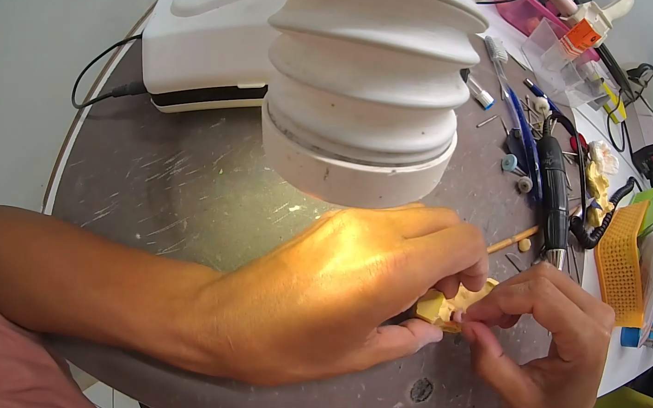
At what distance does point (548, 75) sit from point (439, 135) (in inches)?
13.71

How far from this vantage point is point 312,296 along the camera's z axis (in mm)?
96

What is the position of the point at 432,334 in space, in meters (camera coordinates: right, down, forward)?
(0.057, 0.070, 0.134)

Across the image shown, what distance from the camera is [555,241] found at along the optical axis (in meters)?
0.172

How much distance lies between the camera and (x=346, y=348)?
10.4 cm

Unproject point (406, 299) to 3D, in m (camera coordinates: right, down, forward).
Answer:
(0.028, 0.034, 0.094)

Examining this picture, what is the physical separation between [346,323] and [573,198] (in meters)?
0.287

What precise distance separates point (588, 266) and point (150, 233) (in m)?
0.414

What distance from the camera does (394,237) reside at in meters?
0.105

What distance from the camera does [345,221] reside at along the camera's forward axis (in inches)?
4.25

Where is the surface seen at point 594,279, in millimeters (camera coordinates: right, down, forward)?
(315, 86, 214)

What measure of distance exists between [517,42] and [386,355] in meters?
0.388

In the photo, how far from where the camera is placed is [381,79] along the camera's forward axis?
5.4cm

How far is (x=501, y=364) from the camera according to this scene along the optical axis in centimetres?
11.1

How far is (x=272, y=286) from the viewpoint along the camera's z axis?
0.347ft

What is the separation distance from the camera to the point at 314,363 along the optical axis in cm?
10.1
